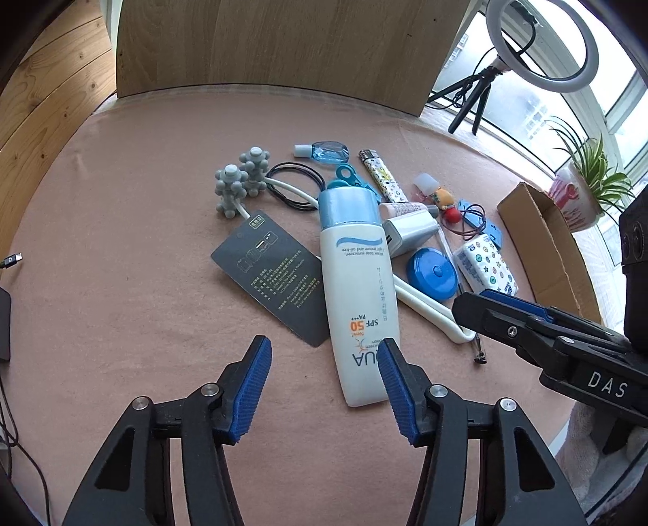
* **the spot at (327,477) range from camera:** 0.114 meters
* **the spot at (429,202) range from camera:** 0.245 meters
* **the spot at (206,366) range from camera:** 0.127 meters
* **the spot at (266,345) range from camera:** 0.110 meters
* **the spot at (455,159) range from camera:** 0.326 meters
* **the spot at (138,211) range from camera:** 0.155 meters
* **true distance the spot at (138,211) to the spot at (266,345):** 0.155 meters
